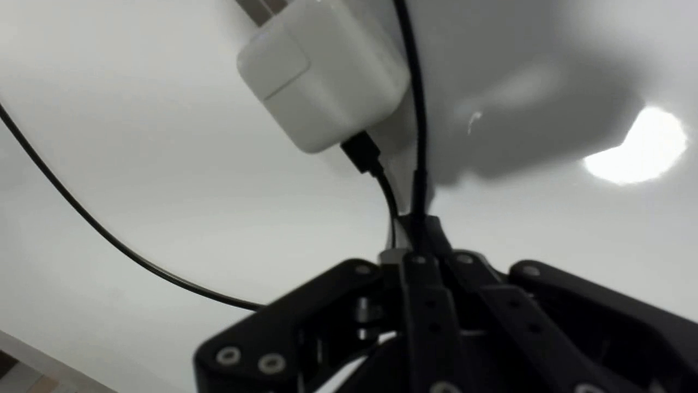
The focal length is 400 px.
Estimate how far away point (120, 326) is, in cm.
38.8
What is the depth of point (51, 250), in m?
0.334
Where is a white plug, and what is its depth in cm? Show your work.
Location: (323, 69)
Edges: (271, 114), (381, 26)
Apparent span = sqrt((381 - 271)^2 + (114 - 26)^2) = 141 px
True span: about 4.7 cm
Depth = focal length * true span / apparent span = 400 * 4.7 / 141 = 13.3 cm
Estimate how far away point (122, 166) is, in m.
0.236
